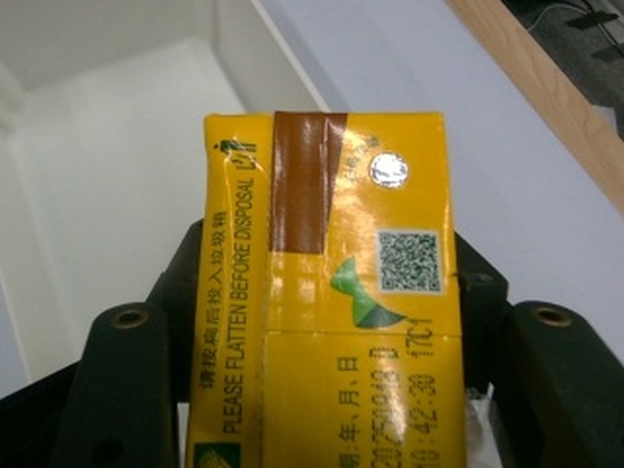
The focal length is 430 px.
Prompt: How far back from the lens is pixel (221, 324) in cm?
Response: 7.3 cm

Prompt: How far back from the lens is pixel (585, 75) in cm?
Response: 132.7 cm

Prompt: How far back from the lens is pixel (104, 205) in cm?
Response: 28.7 cm

Prompt: How far back from the lens is pixel (359, 357) in cm?
Response: 7.1 cm

Prompt: How far back from the lens is pixel (285, 283) in cm?
Response: 7.3 cm

Prompt: How far back from the lens is pixel (576, 45) in cm?
Response: 137.3 cm

Prompt: What's the camera's distance to pixel (164, 190) in cm?
Response: 29.6 cm

